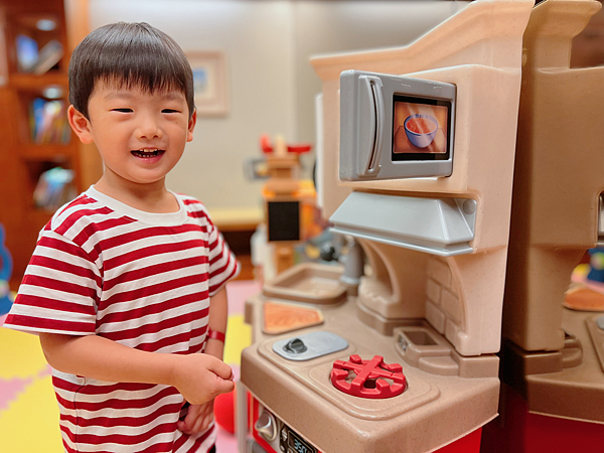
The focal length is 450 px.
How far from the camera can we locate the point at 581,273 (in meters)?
2.04

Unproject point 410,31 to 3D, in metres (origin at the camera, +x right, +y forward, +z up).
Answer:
(0.73, 3.06, 1.32)

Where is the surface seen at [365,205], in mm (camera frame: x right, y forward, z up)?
(97, 688, 31)

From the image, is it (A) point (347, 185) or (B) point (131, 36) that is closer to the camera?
(B) point (131, 36)

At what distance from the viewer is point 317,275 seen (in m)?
1.22

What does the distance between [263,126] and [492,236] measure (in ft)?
8.50

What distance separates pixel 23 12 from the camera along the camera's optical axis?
2.23m

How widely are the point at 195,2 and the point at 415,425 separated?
2.95 m

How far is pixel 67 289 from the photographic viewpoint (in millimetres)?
483

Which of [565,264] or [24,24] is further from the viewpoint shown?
[24,24]

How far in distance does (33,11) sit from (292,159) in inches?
70.4

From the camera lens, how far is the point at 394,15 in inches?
120

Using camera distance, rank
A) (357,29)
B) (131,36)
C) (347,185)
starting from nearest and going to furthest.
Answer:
(131,36), (347,185), (357,29)

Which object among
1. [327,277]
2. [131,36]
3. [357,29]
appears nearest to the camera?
[131,36]

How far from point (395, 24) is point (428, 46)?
2617 millimetres

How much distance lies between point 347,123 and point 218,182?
101 inches

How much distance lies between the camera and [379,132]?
0.49 m

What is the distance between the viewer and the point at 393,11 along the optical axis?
9.96ft

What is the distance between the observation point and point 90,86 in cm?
51

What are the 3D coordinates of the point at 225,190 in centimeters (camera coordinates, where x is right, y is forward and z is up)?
(-51, 304, 24)

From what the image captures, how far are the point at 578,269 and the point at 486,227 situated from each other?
6.01 ft

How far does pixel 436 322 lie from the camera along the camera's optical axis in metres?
0.79

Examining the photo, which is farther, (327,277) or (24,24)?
(24,24)
